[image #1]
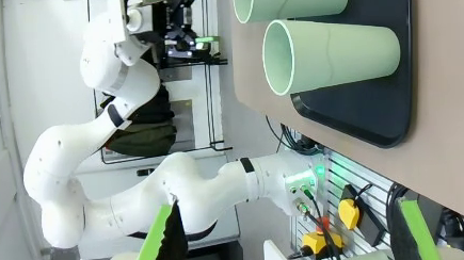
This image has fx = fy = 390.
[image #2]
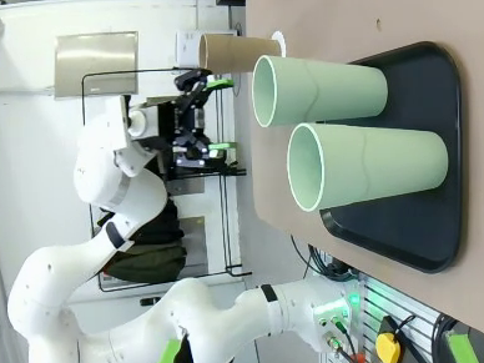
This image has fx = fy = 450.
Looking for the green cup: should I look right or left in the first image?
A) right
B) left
A) right
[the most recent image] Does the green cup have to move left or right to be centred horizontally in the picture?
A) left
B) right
A) left
